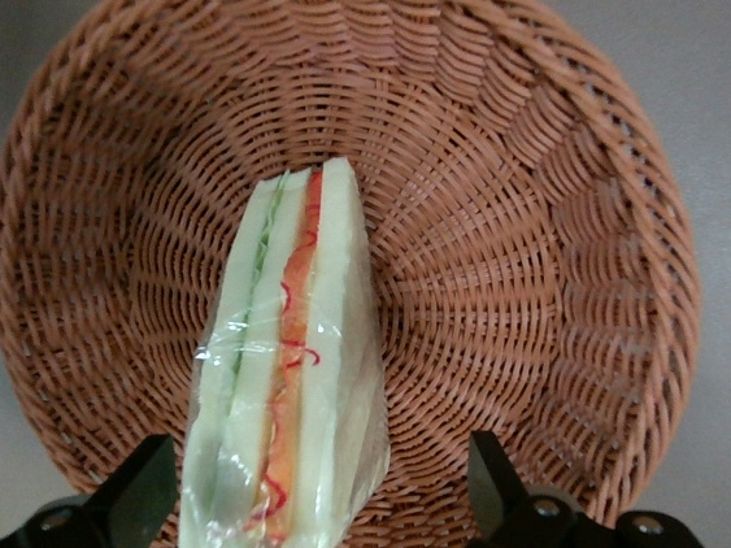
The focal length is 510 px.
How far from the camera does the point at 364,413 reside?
0.599 feet

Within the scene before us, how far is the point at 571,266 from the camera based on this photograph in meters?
0.212

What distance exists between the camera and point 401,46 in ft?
0.651

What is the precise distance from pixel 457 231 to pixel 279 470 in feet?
0.412

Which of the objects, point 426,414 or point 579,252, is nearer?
point 579,252

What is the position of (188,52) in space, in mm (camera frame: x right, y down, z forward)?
(-72, -91, 209)

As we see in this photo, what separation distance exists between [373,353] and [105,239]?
0.148 metres

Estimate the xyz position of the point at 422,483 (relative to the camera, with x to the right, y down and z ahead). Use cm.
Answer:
(2.9, 10.6, 25.3)

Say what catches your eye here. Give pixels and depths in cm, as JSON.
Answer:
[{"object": "sandwich", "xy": [294, 385], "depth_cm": 15.9}, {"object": "reddish-brown wicker basket", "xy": [513, 216], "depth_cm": 21.6}]

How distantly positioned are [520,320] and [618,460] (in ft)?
0.225

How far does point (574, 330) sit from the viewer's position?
8.47 inches

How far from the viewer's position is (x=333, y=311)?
0.171 metres

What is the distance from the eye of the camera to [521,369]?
23.1 cm

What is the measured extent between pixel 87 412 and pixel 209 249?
0.099 metres

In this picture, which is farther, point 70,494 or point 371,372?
point 70,494

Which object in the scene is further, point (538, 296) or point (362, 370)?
point (538, 296)

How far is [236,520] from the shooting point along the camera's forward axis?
14.5cm

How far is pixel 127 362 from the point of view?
26.9 centimetres
